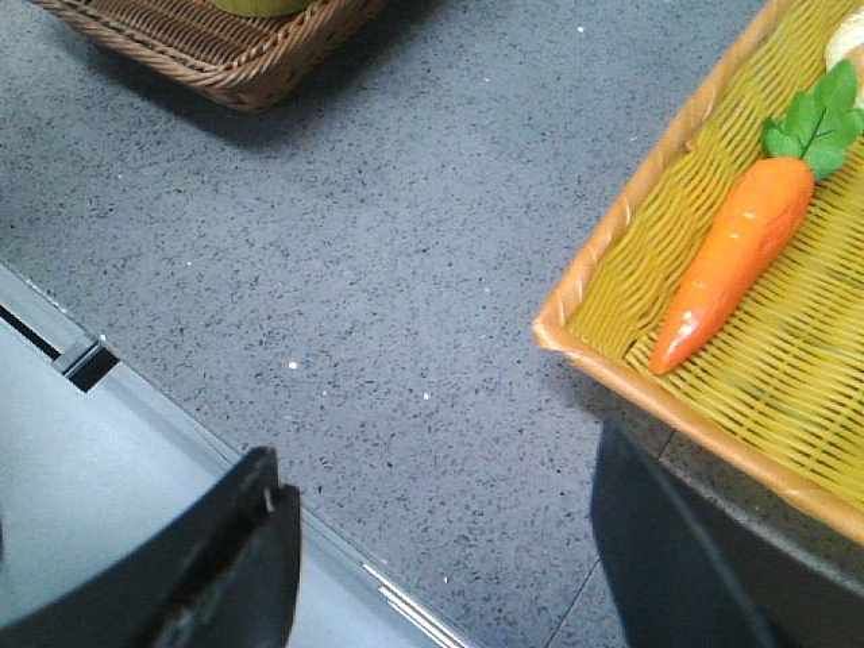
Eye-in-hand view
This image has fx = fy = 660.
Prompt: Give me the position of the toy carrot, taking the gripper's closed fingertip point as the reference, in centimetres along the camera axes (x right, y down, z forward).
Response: [16.6, -8.1, 22.0]

